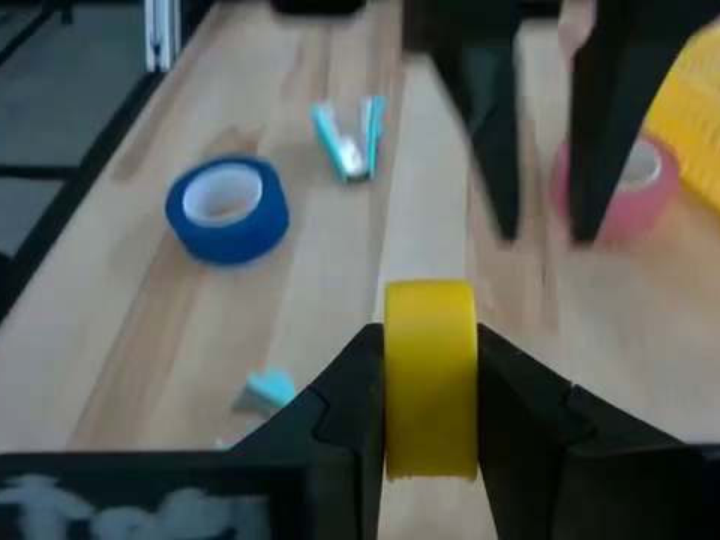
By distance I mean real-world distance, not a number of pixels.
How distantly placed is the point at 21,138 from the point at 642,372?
6.719 feet

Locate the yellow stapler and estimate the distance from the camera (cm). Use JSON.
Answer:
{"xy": [432, 380], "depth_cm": 8.8}

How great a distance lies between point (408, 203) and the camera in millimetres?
274

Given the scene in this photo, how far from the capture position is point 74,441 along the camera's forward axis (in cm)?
21.0

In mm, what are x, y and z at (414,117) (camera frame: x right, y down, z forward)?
(37, -101, 321)

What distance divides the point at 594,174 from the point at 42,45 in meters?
2.654

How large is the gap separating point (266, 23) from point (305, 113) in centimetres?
14.1

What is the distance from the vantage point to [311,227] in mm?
271

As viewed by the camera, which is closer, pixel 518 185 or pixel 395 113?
pixel 518 185

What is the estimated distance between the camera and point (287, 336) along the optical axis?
0.230 m

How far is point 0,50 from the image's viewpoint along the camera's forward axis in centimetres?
215.5

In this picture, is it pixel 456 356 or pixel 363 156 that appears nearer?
pixel 456 356

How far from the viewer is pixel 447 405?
0.088m

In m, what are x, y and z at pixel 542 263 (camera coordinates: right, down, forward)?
(0.092, -0.003, 0.239)

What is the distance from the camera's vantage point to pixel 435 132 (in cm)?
30.9

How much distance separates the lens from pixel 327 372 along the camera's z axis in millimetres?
83

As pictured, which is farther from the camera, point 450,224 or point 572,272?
point 450,224

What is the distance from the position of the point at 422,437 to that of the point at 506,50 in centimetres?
9.4
